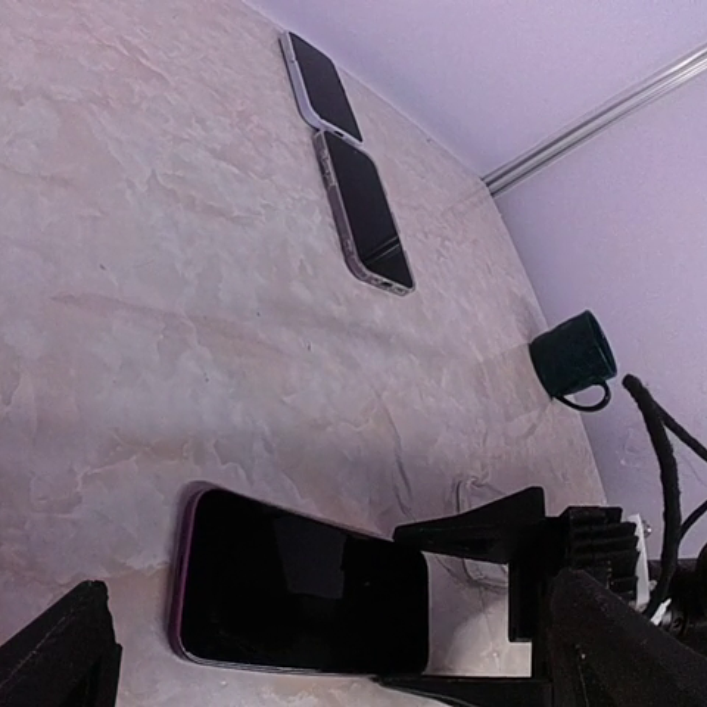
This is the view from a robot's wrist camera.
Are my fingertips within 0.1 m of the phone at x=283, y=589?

no

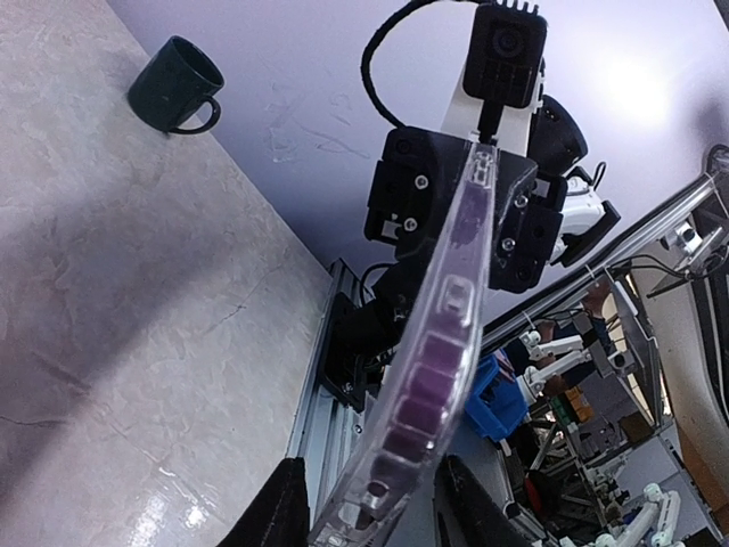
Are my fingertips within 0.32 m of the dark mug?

no

